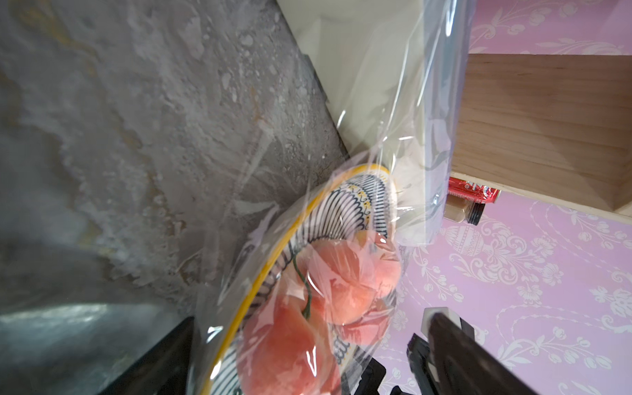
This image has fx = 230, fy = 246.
By how much does the camera's distance to pixel (336, 93) exceed its distance to pixel (128, 175) in cm? Answer in a sentence.
Relative to the camera, pixel (336, 93) is deeper than pixel (128, 175) by 5.2 cm.
Which one's nearer, pixel (266, 174) or pixel (542, 31)? Answer in a sentence.
Comparing pixel (266, 174) and pixel (542, 31), the smaller distance from the camera belongs to pixel (266, 174).
What is the distance between the camera and pixel (453, 380) in cm? Answer in a sentence.
The scene depth at pixel (453, 380) is 8.3 cm.
Guess how far pixel (492, 90) is from the lens. Use cm. Answer in a sentence.
From the viewpoint of this photo, pixel (492, 90) is 32.9 cm away.
